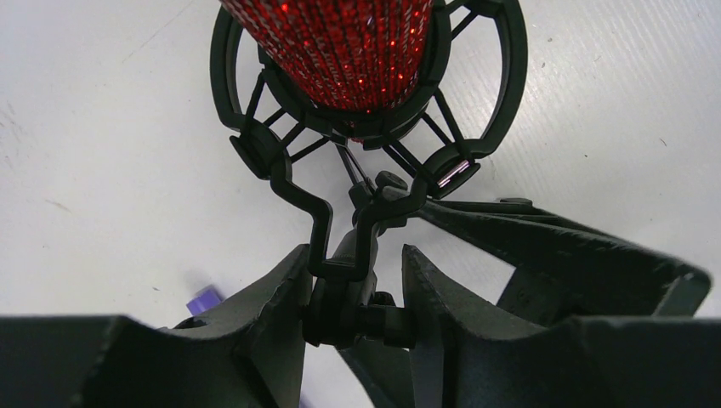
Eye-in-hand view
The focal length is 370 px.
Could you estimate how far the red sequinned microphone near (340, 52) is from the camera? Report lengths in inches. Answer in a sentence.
The camera sees the red sequinned microphone near (340, 52) at a depth of 2.9 inches.
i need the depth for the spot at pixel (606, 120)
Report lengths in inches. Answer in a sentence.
The estimated depth of the spot at pixel (606, 120) from the camera is 10.2 inches.
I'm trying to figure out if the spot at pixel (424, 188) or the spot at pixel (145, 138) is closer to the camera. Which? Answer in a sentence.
Weighing the spot at pixel (424, 188) against the spot at pixel (145, 138) for camera distance, the nearer is the spot at pixel (424, 188).
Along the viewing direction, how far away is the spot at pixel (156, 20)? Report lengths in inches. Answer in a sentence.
The estimated depth of the spot at pixel (156, 20) from the camera is 11.4 inches.
